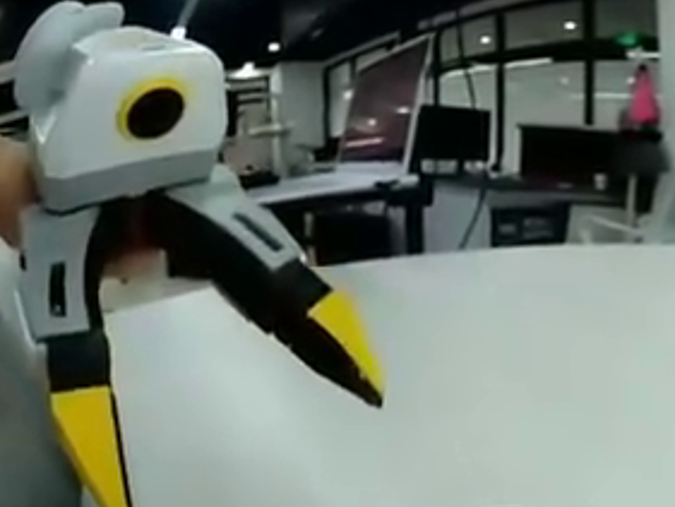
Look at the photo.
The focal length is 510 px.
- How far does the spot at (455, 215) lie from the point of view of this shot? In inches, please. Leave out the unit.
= 82.6
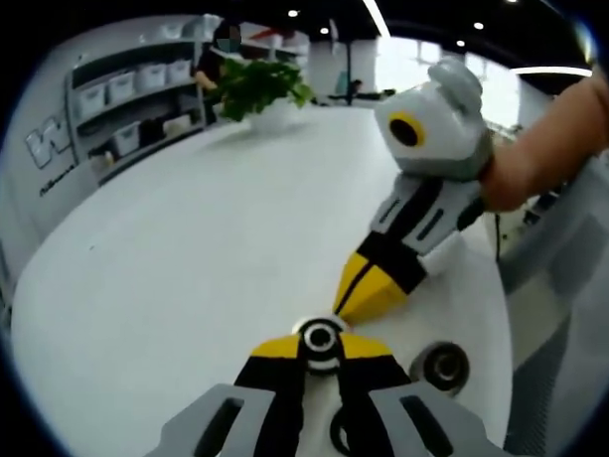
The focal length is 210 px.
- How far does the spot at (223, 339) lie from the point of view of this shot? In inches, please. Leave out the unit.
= 5.4
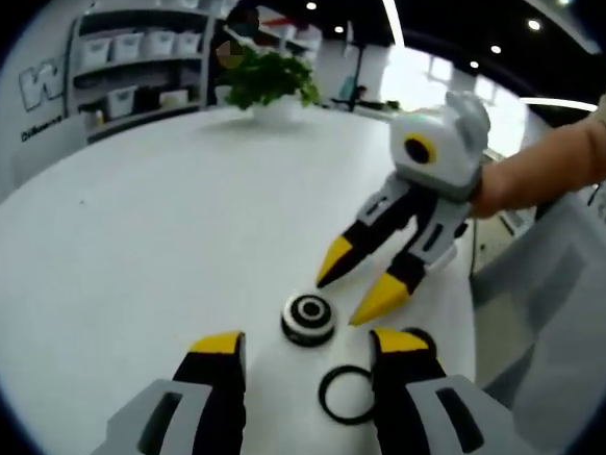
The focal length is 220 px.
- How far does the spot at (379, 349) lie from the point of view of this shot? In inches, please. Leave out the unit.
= 3.2
